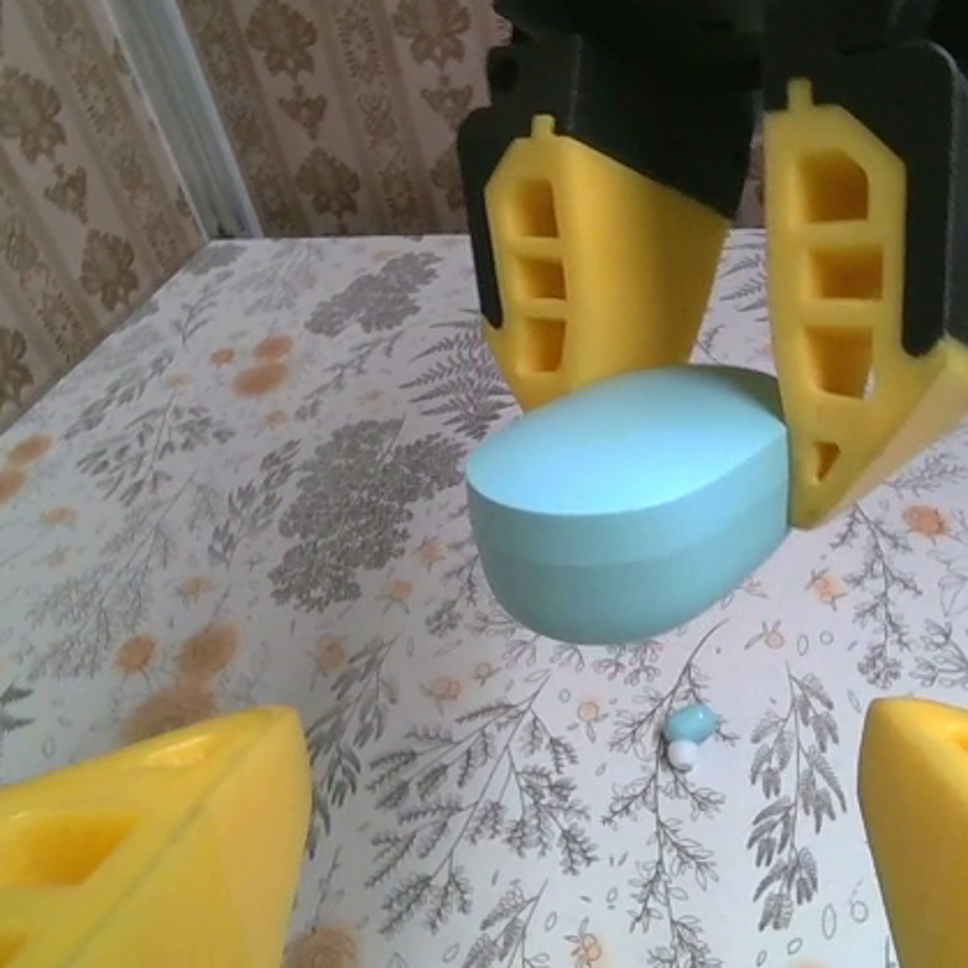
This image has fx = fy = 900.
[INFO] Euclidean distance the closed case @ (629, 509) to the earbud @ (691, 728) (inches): 10.9
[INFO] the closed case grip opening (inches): 1.8
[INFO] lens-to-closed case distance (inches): 4.5
